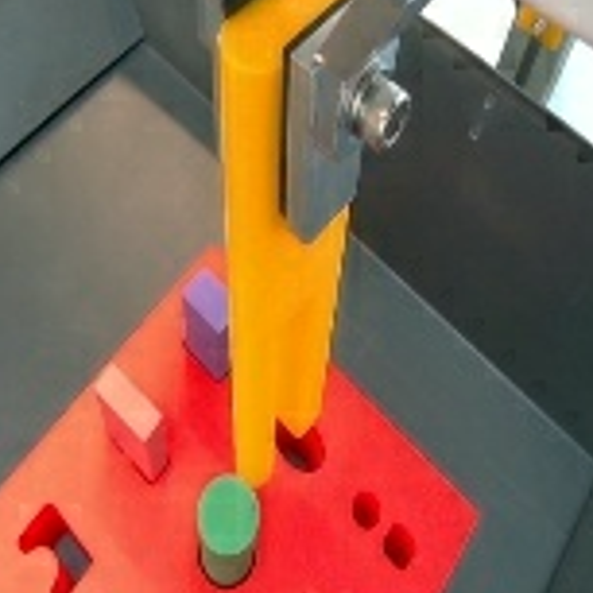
Estimate the distance from the camera to point (156, 478). Give it in centimetres. 37.2 centimetres
Depth to point (48, 277), please. Give it in centimetres. 47.6 centimetres
Compared to point (312, 265), how much farther from the lens is point (428, 505) in centimetres? 21.1 centimetres
What's the range from the camera to point (587, 230) in centimetres? 40.9 centimetres
How far back from the lens is point (207, 280) in centimetres? 37.5 centimetres
does the camera sit more than 30 centimetres from point (184, 408)
(Y/N) Y
